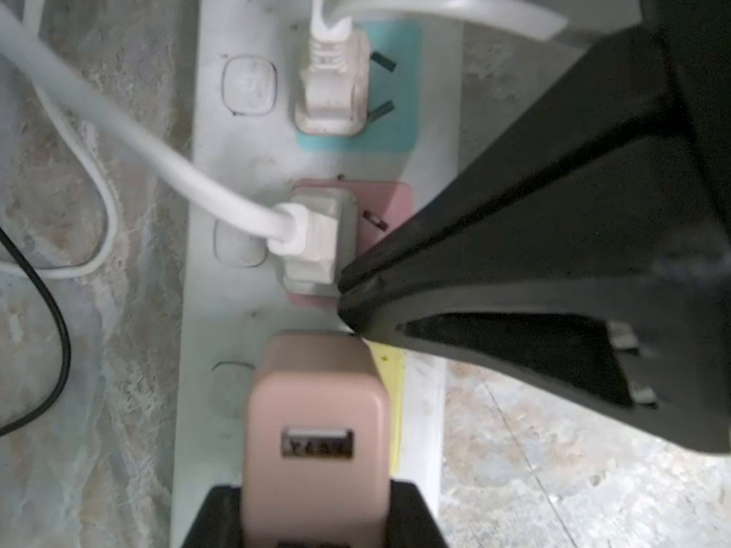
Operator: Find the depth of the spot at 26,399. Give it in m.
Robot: 0.173 metres
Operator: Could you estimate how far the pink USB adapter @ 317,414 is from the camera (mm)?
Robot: 82 millimetres
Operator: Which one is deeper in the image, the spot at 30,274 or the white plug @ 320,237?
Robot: the spot at 30,274
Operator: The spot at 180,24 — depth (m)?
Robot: 0.158 metres
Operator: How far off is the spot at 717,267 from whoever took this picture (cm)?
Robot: 5.9 centimetres
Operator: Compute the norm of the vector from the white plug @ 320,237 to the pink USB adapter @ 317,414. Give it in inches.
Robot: 1.8 inches
